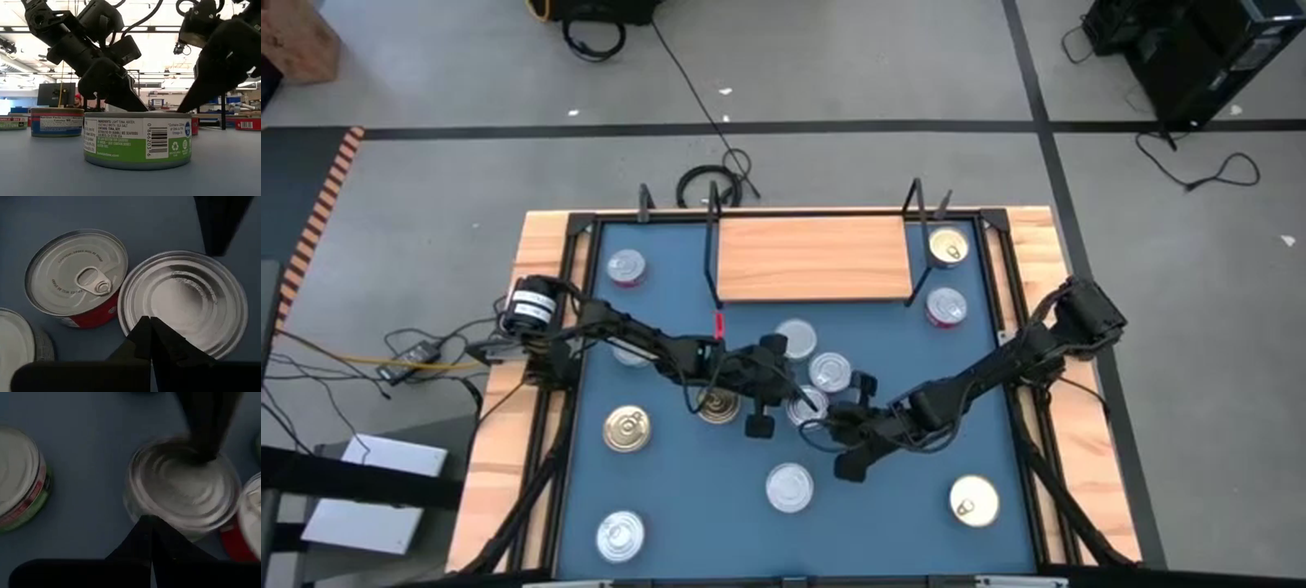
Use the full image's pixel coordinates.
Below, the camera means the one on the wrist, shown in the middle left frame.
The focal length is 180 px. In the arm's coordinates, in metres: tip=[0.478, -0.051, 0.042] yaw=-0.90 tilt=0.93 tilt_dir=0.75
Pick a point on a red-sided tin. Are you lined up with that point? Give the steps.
Red-sided tin: at (79, 277)
Going straight down, the gripper lands at: (153, 341)
Gap right in the picture: about -0.054 m
Gap up in the picture: about 0.040 m
Picture right, in the arm's axes = (cos(yaw), sin(yaw)) = (cos(-0.90), sin(-0.90)) = (0.622, -0.783)
Picture up, in the arm's axes = (-sin(yaw), cos(yaw)) = (0.783, 0.622)
Move = gap right * picture right + gap up * picture up = -0.054 * (0.622, -0.783) + 0.040 * (0.783, 0.622) = (-0.002, 0.067) m
New position = tip + move = (0.478, -0.051) + (-0.002, 0.067) = (0.476, 0.016) m
Length of the move = sqrt((-0.002)^2 + 0.067^2) = 0.067 m
Lined up (within 0.02 m)? 0.067 >= 0.02, so no
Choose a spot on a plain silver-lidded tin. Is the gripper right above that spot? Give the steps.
Plain silver-lidded tin: at (181, 302)
Going straight down, the gripper lands at: (153, 341)
Gap right in the picture: about 0.017 m
Gap up in the picture: about 0.009 m
Picture right, in the arm's axes = (cos(yaw), sin(yaw)) = (cos(-0.90), sin(-0.90)) = (0.622, -0.783)
Picture up, in the arm's axes = (-sin(yaw), cos(yaw)) = (0.783, 0.622)
Move = gap right * picture right + gap up * picture up = 0.017 * (0.622, -0.783) + 0.009 * (0.783, 0.622) = (0.018, -0.008) m
New position = tip + move = (0.478, -0.051) + (0.018, -0.008) = (0.496, -0.059) m
Length of the move = sqrt(0.018^2 + (-0.008)^2) = 0.01970 m
Lined up (within 0.02 m)? 0.01970 < 0.02, so yes
